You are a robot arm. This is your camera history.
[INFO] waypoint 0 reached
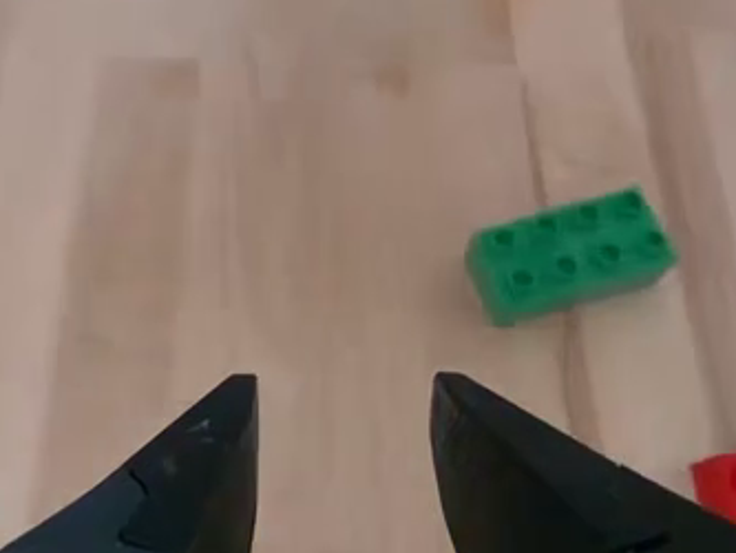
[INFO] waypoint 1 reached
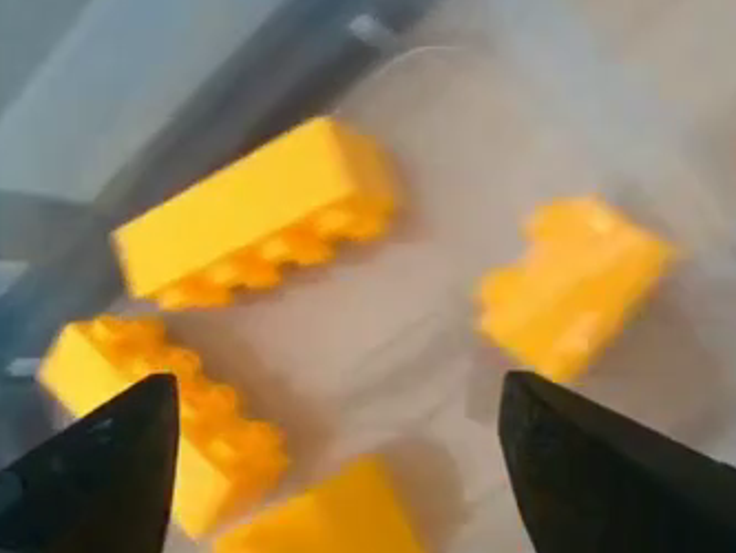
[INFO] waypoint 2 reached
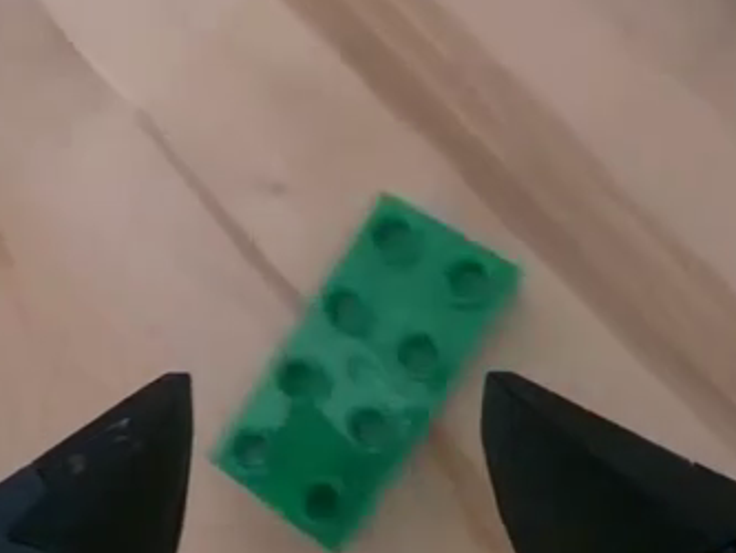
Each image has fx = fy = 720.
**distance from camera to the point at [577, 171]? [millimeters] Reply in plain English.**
156 millimeters from the camera.

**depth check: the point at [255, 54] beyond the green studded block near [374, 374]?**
yes

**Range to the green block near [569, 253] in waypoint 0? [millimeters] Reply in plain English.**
It's roughly 260 millimeters from the lens.

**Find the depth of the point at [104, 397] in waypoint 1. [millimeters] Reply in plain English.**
It's about 177 millimeters away.

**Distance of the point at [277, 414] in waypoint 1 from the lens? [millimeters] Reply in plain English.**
Its depth is about 199 millimeters.

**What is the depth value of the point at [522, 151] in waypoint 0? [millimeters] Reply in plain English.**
Depth: 301 millimeters.

